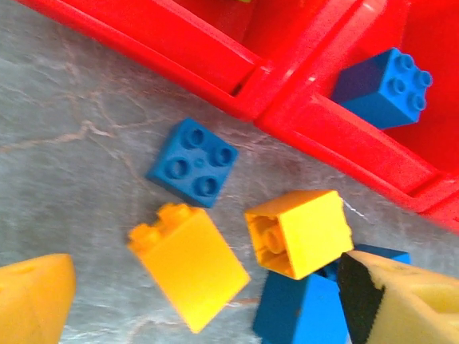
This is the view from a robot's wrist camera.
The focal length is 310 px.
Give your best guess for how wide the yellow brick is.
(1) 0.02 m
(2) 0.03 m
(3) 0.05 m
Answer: (2) 0.03 m
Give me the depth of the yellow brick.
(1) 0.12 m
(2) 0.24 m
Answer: (1) 0.12 m
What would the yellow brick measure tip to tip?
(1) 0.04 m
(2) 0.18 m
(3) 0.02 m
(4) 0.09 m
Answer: (1) 0.04 m
